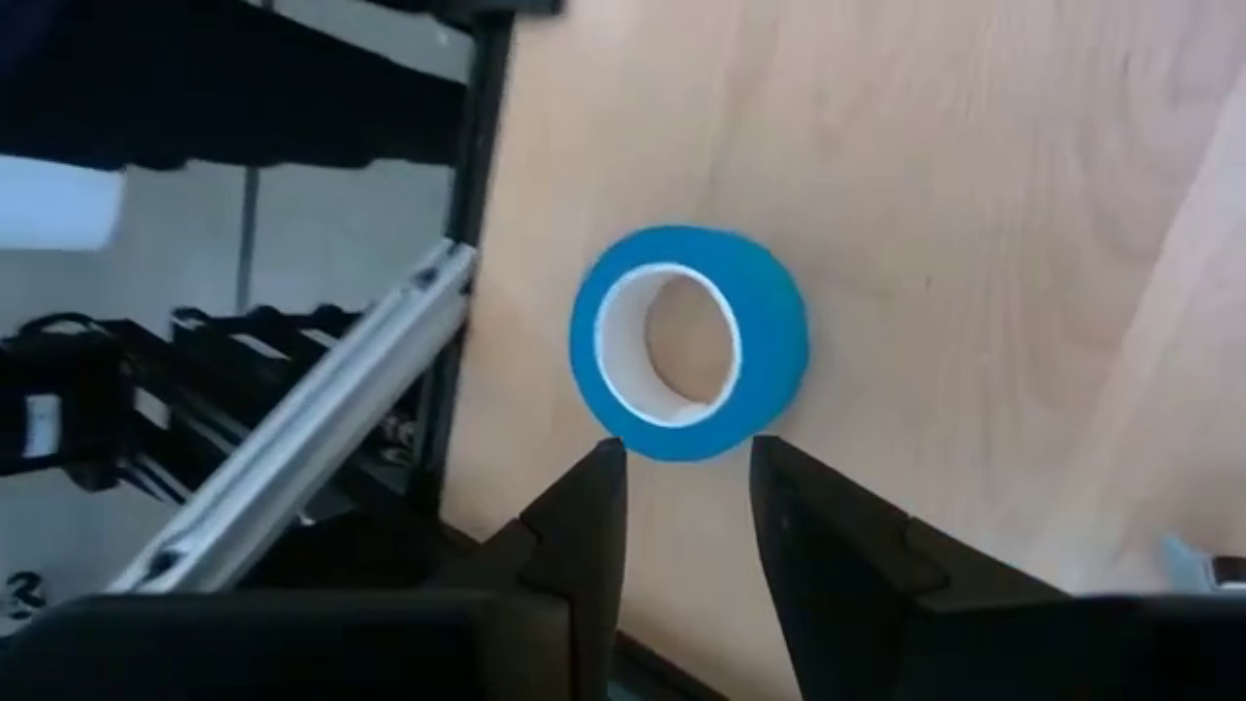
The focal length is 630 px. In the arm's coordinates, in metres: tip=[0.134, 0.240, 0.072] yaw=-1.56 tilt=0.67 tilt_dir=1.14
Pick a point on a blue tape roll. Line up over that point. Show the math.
Blue tape roll: pixel (676, 429)
Where the gripper would land: (820, 405)
Error right in the image ~ -0.027 m
Error up in the image ~ -0.005 m
Image right, in the arm's axes = (cos(yaw), sin(yaw)) = (cos(-1.56), sin(-1.56)) = (0.011, -1.000)
Image up, in the arm's axes = (-sin(yaw), cos(yaw)) = (1.000, 0.011)
Move = error right * image right + error up * image up = -0.027 * (0.011, -1.000) + (-0.005) * (1.000, 0.011) = (-0.005, 0.027) m
New position = tip + move = (0.134, 0.240) + (-0.005, 0.027) = (0.129, 0.267) m
Distance to move = sqrt((-0.005)**2 + 0.027**2) = 0.027 m
Already lined up (within 0.02 m)? 0.027 >= 0.02, so no
